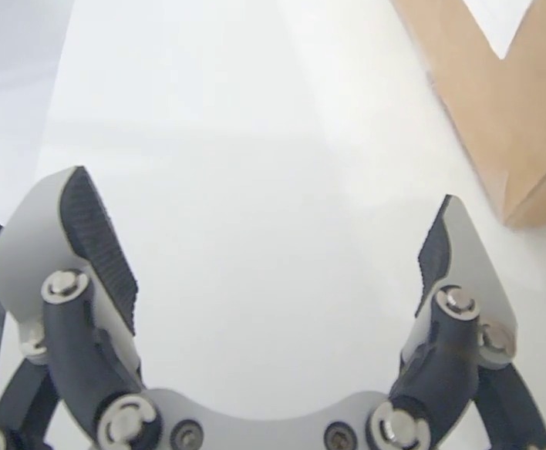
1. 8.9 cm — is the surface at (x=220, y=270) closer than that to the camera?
no
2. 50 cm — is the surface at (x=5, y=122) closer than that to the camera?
no
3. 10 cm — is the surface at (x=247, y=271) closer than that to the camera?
no
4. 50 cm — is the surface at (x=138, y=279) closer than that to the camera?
yes
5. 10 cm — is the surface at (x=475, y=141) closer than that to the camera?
no
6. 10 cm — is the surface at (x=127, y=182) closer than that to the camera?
no
